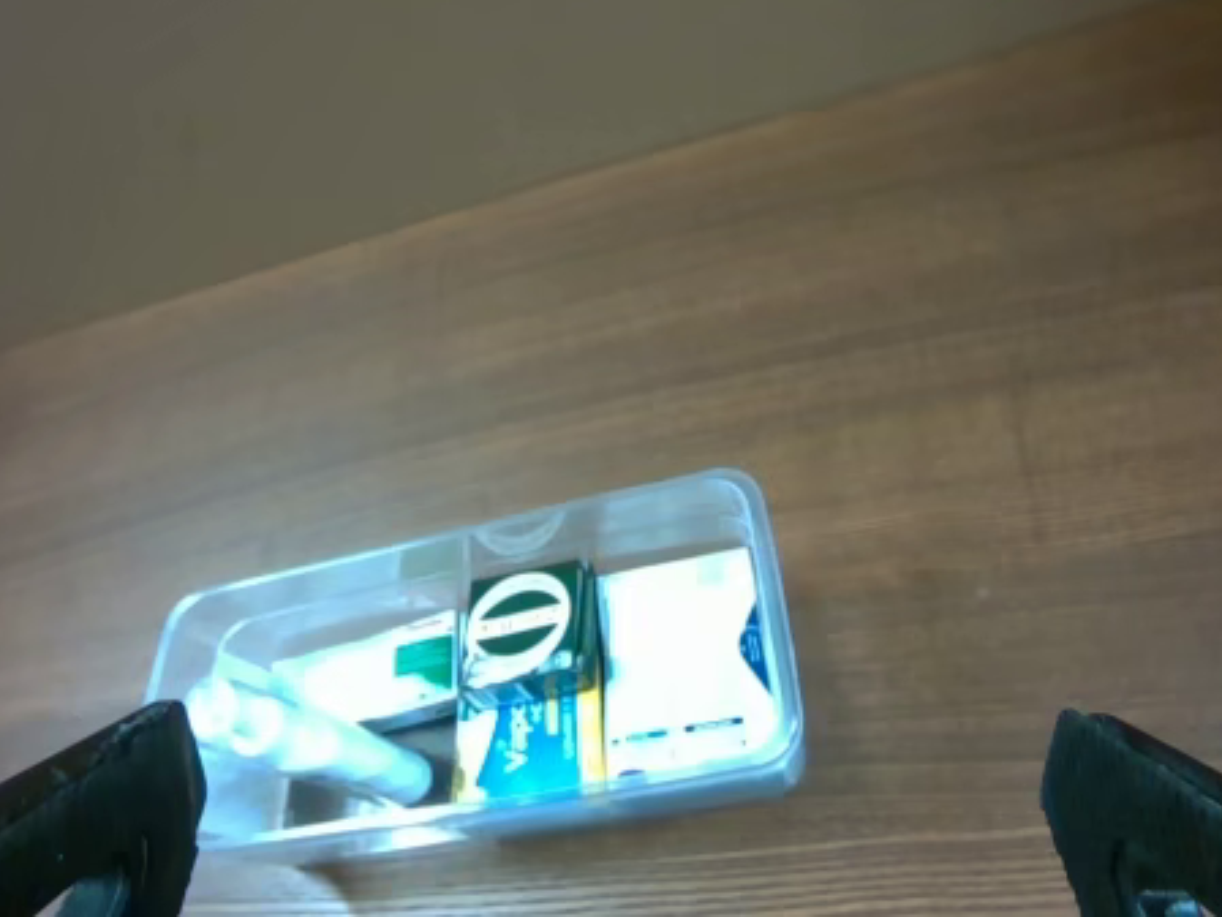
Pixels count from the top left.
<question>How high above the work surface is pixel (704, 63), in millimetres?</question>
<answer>60 millimetres</answer>
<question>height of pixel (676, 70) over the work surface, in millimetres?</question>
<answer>61 millimetres</answer>
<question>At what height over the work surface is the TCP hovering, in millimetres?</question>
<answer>344 millimetres</answer>
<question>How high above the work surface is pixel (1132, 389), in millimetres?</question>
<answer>0 millimetres</answer>
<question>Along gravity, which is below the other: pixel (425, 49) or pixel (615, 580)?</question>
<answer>pixel (615, 580)</answer>
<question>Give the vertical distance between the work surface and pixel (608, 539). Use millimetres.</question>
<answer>64 millimetres</answer>
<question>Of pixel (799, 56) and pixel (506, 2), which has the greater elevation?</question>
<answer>pixel (506, 2)</answer>
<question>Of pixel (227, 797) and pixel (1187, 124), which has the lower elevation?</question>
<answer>pixel (1187, 124)</answer>
